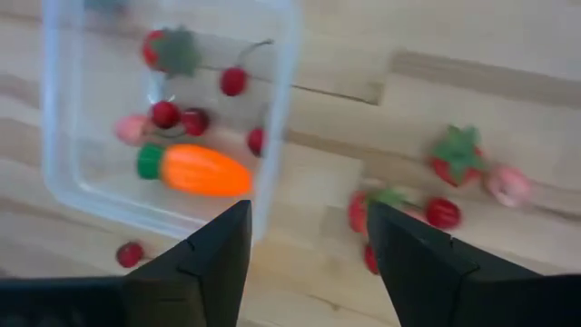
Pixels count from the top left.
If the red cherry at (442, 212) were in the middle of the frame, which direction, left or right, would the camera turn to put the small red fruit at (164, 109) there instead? left
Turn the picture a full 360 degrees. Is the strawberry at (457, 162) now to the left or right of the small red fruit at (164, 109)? right
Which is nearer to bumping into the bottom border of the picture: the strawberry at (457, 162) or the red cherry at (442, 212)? the red cherry
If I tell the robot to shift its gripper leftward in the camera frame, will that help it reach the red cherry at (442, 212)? no
